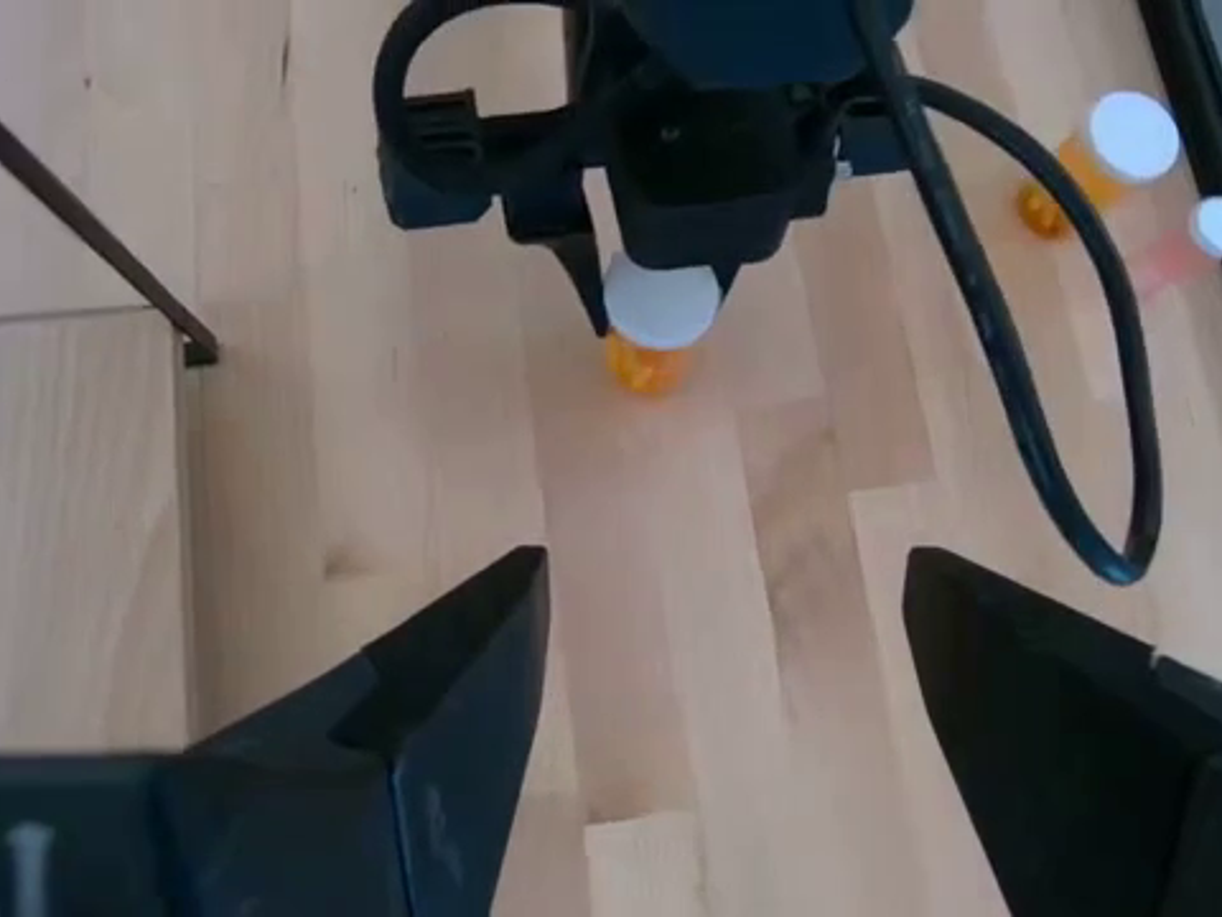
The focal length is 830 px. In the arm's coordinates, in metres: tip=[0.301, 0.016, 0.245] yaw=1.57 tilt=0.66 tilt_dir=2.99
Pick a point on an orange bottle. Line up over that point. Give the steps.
Orange bottle: at (653, 324)
Where the gripper would land: (608, 669)
Offset right in the picture: about 0.011 m
Offset up in the picture: about 0.127 m
Picture right, in the arm's axes = (cos(yaw), sin(yaw)) = (cos(1.57), sin(1.57)) = (0.001, 1.000)
Picture up, in the arm's axes = (-sin(yaw), cos(yaw)) = (-1.000, 0.001)
Move = offset right * picture right + offset up * picture up = 0.011 * (0.001, 1.000) + 0.127 * (-1.000, 0.001) = (-0.127, 0.011) m
Goal = tip + move = (0.301, 0.016) + (-0.127, 0.011) = (0.174, 0.027) m
Length of the move = sqrt((-0.127)^2 + 0.011^2) = 0.127 m
Lined up already (within 0.02 m)? 0.127 >= 0.02, so no
